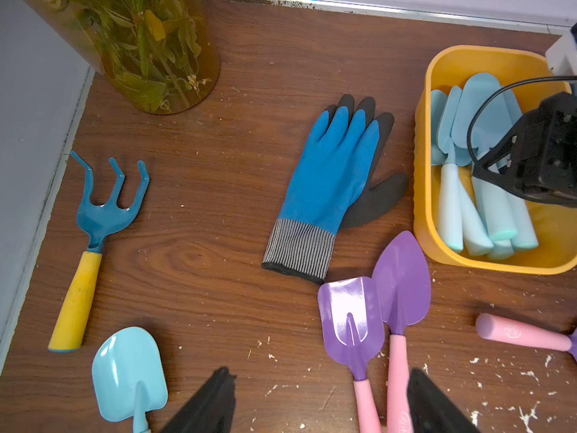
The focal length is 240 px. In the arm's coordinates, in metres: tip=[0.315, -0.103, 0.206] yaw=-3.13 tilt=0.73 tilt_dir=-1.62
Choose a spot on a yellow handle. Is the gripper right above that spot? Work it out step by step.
Yellow handle: pixel (69, 329)
Where the gripper would land: (308, 325)
Offset right in the image ≈ -0.263 m
Offset up in the image ≈ -0.001 m
Image right, in the arm's axes = (cos(yaw), sin(yaw)) = (cos(-3.13), sin(-3.13)) = (-1.000, -0.012)
Image up, in the arm's axes = (-sin(yaw), cos(yaw)) = (0.012, -1.000)
Move = offset right · image right + offset up · image up = -0.263 · (-1.000, -0.012) + (-0.001) · (0.012, -1.000) = (0.263, 0.004) m
New position = tip + move = (0.315, -0.103) + (0.263, 0.004) = (0.578, -0.099) m
Distance to move = √(0.263² + 0.004²) = 0.263 m
Lined up (within 0.02 m)? 0.263 ≥ 0.02, so no
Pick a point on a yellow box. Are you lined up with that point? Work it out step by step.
Yellow box: pixel (562, 224)
Where the gripper would land: (308, 325)
Offset right in the image ≈ 0.277 m
Offset up in the image ≈ 0.100 m
Image right, in the arm's axes = (cos(yaw), sin(yaw)) = (cos(-3.13), sin(-3.13)) = (-1.000, -0.012)
Image up, in the arm's axes = (-sin(yaw), cos(yaw)) = (0.012, -1.000)
Move = offset right · image right + offset up · image up = 0.277 · (-1.000, -0.012) + 0.100 · (0.012, -1.000) = (-0.276, -0.103) m
New position = tip + move = (0.315, -0.103) + (-0.276, -0.103) = (0.039, -0.206) m
Distance to move = √((-0.276)² + (-0.103)²) = 0.295 m
Lined up (within 0.02 m)? 0.295 ≥ 0.02, so no
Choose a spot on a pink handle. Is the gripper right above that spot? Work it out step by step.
Pink handle: pixel (494, 328)
Where the gripper would land: (308, 325)
Offset right in the image ≈ 0.198 m
Offset up in the image ≈ -0.002 m
Image right, in the arm's axes = (cos(yaw), sin(yaw)) = (cos(-3.13), sin(-3.13)) = (-1.000, -0.012)
Image up, in the arm's axes = (-sin(yaw), cos(yaw)) = (0.012, -1.000)
Move = offset right · image right + offset up · image up = 0.198 · (-1.000, -0.012) + (-0.002) · (0.012, -1.000) = (-0.198, 0.000) m
New position = tip + move = (0.315, -0.103) + (-0.198, 0.000) = (0.117, -0.103) m
Distance to move = √((-0.198)² + 0.000²) = 0.198 m
Lined up (within 0.02 m)? 0.198 ≥ 0.02, so no
